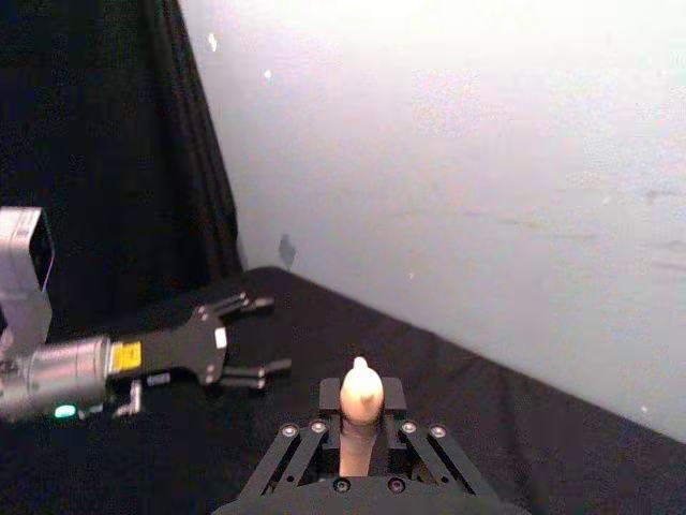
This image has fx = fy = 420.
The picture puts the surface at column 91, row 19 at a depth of 31.0 inches.
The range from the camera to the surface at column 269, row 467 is 4.5 inches.
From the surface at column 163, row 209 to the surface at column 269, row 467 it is 36.1 inches.
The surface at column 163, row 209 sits 36.8 inches from the camera.
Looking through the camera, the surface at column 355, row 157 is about 23.4 inches away.
